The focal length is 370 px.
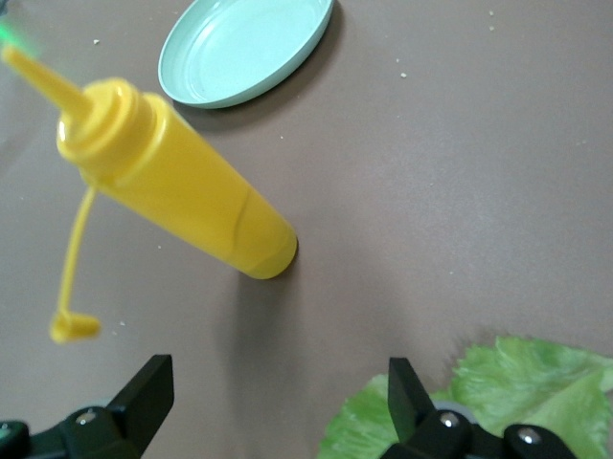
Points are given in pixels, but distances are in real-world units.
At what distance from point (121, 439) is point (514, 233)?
0.205 m

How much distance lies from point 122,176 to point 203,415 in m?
0.171

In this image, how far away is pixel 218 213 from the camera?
0.594ft

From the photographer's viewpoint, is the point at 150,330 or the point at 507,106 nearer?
the point at 507,106

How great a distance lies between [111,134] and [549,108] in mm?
243

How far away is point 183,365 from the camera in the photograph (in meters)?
0.258

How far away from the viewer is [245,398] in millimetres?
230

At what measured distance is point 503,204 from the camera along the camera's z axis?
21.5 cm

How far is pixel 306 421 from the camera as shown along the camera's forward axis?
8.27 inches

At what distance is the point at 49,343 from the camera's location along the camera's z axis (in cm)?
32.5

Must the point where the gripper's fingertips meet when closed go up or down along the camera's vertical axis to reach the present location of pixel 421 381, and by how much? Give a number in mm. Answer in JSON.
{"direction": "down", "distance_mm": 20}

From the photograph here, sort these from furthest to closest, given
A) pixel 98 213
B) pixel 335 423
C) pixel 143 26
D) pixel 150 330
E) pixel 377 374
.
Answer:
pixel 143 26
pixel 98 213
pixel 150 330
pixel 377 374
pixel 335 423

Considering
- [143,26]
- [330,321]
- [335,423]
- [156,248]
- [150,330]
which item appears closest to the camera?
[335,423]

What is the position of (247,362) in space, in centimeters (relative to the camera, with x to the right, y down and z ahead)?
(-4.0, 8.6, 24.0)

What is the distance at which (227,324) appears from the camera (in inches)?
10.14

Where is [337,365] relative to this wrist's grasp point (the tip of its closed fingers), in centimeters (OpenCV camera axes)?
(2.8, 1.9, 5.2)

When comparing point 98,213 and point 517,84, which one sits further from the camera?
point 98,213

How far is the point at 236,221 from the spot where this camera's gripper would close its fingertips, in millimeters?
76

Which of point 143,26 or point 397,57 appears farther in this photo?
point 143,26

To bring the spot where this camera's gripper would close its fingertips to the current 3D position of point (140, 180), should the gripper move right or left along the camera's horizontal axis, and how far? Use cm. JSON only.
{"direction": "left", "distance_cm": 5.4}

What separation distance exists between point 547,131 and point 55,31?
2.529 feet

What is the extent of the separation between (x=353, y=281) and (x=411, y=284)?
0.035 m

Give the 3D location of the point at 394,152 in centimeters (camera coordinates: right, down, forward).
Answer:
(6.0, -5.5, 26.0)

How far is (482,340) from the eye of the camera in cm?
19.2

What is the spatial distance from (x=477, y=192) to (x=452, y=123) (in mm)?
56

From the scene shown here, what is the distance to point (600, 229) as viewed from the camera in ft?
0.625

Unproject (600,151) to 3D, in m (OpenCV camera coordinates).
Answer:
(0.163, -0.045, 0.206)
